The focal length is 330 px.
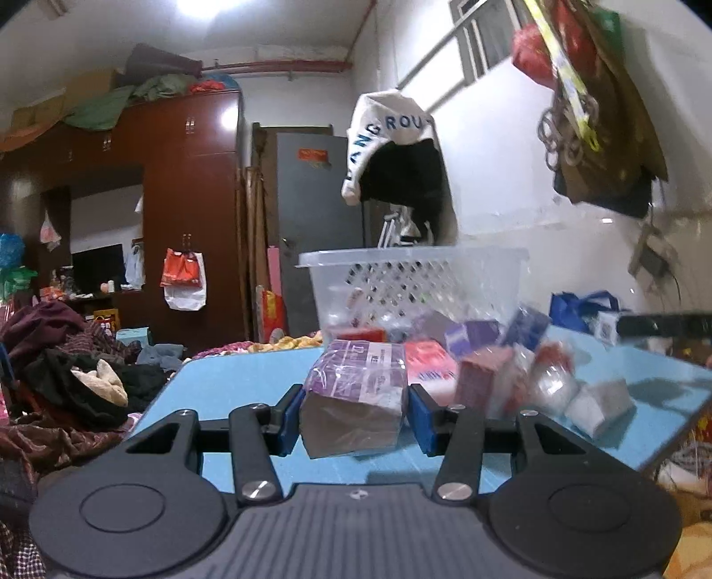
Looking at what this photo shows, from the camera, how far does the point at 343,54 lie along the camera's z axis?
2564 mm

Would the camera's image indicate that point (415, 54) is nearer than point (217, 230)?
Yes

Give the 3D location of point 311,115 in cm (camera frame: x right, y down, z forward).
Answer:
(-42.5, -194.0, 277.2)

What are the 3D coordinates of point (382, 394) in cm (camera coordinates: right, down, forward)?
(1.1, 3.2, 13.2)

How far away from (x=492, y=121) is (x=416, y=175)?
0.475 meters

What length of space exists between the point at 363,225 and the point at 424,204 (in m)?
1.522

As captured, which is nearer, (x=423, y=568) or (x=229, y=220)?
(x=423, y=568)

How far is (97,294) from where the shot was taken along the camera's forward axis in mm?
2154

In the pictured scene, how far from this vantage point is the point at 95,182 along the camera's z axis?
2.070 m

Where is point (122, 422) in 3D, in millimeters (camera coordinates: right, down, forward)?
(-682, 309, 759)

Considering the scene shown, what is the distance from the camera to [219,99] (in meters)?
2.080

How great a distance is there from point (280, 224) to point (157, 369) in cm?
187.9

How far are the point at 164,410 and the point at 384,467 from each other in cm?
21.0

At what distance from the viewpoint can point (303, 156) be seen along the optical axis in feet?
8.652

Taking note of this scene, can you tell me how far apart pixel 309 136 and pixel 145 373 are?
2.429 m

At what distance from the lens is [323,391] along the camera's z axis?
13.2 centimetres

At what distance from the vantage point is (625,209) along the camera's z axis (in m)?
0.514

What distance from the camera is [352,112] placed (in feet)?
9.350

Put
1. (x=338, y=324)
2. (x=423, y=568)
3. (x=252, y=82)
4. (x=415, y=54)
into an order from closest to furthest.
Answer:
1. (x=423, y=568)
2. (x=338, y=324)
3. (x=415, y=54)
4. (x=252, y=82)

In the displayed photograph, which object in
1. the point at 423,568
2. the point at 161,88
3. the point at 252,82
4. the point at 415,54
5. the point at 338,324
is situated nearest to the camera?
the point at 423,568

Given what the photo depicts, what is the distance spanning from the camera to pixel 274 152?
2.631 m

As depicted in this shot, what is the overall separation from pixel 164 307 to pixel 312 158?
1.755 metres

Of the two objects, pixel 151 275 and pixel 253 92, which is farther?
pixel 253 92
